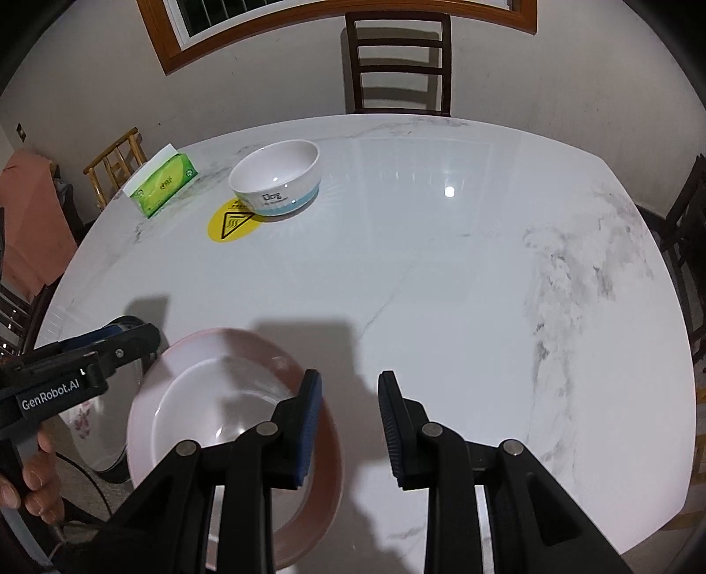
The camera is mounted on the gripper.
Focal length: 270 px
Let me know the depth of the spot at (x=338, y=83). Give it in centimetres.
The camera is 80.2 centimetres from the spot at (x=338, y=83).

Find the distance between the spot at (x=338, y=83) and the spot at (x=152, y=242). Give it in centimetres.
Just about 93.5 centimetres.

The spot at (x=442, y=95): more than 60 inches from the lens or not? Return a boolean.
False

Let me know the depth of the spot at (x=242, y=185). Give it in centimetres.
The depth is 29.7 centimetres.

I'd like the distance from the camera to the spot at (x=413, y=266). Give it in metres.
It's 0.256 metres away.

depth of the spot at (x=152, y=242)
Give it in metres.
It's roughly 0.353 metres from the lens.

